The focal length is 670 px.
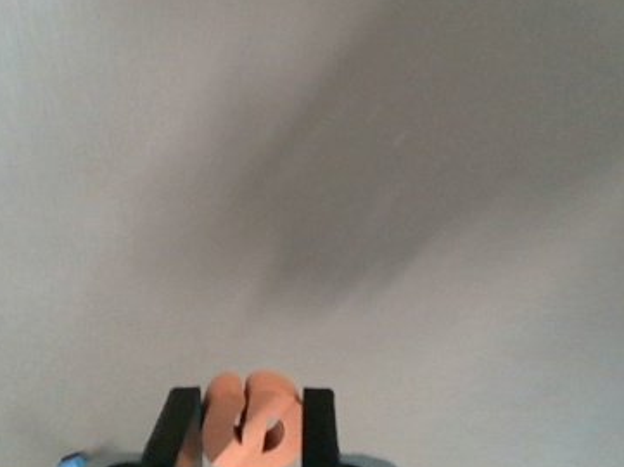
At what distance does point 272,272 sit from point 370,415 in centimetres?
7.0

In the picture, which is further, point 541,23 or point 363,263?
point 363,263

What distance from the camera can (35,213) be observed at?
7.65 inches

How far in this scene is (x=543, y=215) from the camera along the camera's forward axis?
0.223m

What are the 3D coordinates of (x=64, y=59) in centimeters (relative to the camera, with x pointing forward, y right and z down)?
(17.8, -6.8, -4.8)

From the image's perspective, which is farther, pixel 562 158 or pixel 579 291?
pixel 579 291

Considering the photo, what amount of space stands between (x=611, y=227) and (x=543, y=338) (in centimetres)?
4.6

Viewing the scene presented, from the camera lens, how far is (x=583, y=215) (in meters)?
0.226

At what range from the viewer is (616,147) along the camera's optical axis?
0.217 m

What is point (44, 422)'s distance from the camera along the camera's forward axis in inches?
8.80

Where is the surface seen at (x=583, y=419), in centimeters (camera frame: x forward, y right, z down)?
(26.3, 10.4, 7.1)

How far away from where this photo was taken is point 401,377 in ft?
0.789

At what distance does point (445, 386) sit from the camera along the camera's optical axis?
245mm

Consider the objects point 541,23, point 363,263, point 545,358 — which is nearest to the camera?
point 541,23

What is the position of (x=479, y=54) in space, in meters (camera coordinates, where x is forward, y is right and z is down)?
(0.197, 0.050, -0.053)

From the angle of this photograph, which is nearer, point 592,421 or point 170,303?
point 170,303

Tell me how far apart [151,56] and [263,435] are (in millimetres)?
104

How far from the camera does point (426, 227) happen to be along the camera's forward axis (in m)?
0.218

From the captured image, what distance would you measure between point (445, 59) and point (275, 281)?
0.284 ft

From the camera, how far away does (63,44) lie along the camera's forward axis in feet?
0.579

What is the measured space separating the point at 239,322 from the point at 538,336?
4.23 inches

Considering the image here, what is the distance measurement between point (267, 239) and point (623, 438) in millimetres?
169

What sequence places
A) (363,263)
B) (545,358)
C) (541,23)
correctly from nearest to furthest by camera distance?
(541,23)
(363,263)
(545,358)
